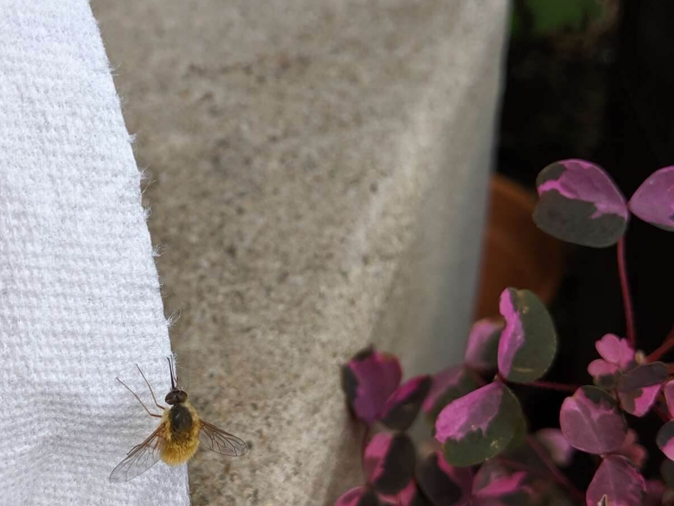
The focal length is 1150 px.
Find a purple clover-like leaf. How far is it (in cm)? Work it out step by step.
Pixel: (580, 205)
Edges: (539, 174), (622, 236)
Apparent size = √((622 − 539)² + (236 − 174)²) = 104 px
Physical size ≈ 1.8 cm
Distance from the camera = focal length × physical size / apparent size = 1150 × 1.8 / 104 = 19.9 cm
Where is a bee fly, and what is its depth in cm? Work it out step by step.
Pixel: (174, 434)
Edges: (109, 477), (236, 435)
Apparent size = √((236 − 109)² + (477 − 435)²) = 134 px
Physical size ≈ 2.1 cm
Distance from the camera = focal length × physical size / apparent size = 1150 × 2.1 / 134 = 18.0 cm
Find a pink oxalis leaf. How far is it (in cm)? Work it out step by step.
Pixel: (524, 337)
Edges: (523, 291), (526, 382)
Apparent size = √((526 − 523)² + (382 − 291)²) = 91 px
Physical size ≈ 1.5 cm
Distance from the camera = focal length × physical size / apparent size = 1150 × 1.5 / 91 = 19.0 cm
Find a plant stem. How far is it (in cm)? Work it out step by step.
Pixel: (626, 292)
Edges: (620, 239), (633, 348)
Apparent size = √((633 − 620)² + (348 − 239)²) = 110 px
Physical size ≈ 1.9 cm
Distance from the camera = focal length × physical size / apparent size = 1150 × 1.9 / 110 = 19.9 cm
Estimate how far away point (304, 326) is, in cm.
23.0
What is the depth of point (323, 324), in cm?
23.1
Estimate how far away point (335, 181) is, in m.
0.26
